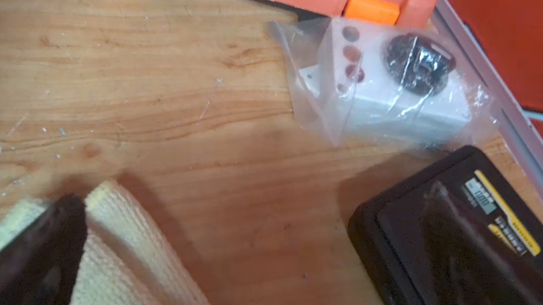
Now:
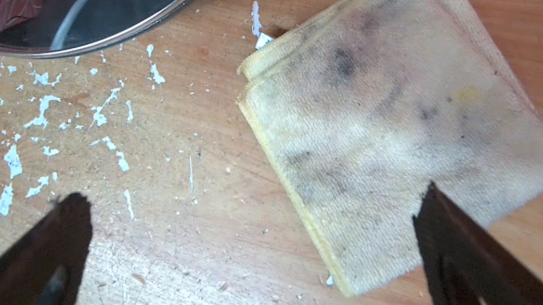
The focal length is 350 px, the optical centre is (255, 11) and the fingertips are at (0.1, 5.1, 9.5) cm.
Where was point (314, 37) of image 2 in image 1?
out of view
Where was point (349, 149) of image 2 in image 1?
out of view
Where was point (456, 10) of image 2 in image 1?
[133, 240]
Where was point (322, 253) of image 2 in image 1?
out of view
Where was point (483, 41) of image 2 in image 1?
[173, 283]
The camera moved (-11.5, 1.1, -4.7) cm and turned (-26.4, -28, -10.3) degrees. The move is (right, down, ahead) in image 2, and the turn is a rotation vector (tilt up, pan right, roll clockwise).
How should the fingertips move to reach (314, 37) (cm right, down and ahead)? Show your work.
In image 1: out of view, so can't triangulate
Depth by eye ≈ 24.9 cm
Right of the camera = (x − centre x) × depth ÷ focal length = (314 − 255) × 24.9 ÷ 350 = 4.2 cm
Down from the camera = (y − centre y) × depth ÷ focal length = (37 − 11) × 24.9 ÷ 350 = 1.8 cm
From the fingertips = (right, down, depth) − fingertips = (4.2, 1.8, 24.9) − (0.1, 5.1, 9.5) = (4.1, -3.3, 15.4) cm
Between the fingers? no
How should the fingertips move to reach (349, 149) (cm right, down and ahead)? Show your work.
In image 1: out of view, so can't triangulate
Depth by eye ≈ 23.3 cm
Right of the camera ≈ 6.3 cm
Down from the camera ≈ 8.6 cm
From the fingertips = (right, down, depth) − fingertips = (6.3, 8.6, 23.3) − (0.1, 5.1, 9.5) = (6.2, 3.5, 13.8) cm
Between the fingers? no
